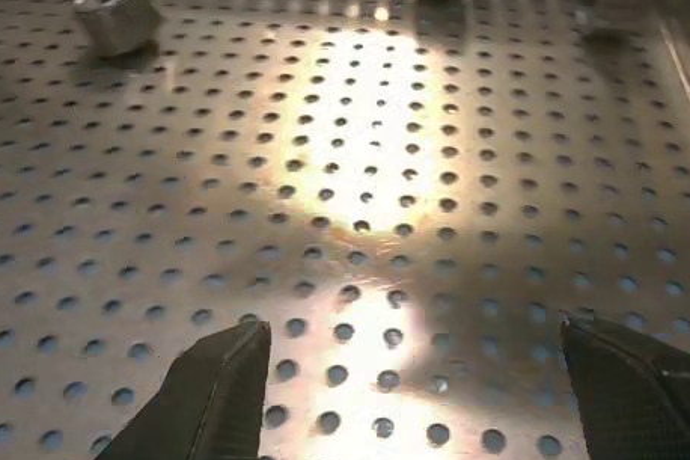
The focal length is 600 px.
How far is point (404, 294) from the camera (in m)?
0.192
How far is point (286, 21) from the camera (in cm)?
30.7
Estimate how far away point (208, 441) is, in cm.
7.0
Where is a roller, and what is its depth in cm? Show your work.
Position in the image: (116, 15)
Edges: (84, 30), (152, 6)
Span in pixels = √((152 − 84)² + (30 − 6)²) = 72 px
Actual span ≈ 3.4 cm
Depth = focal length × actual span / span in pixels = 600 × 3.4 / 72 = 28.3 cm
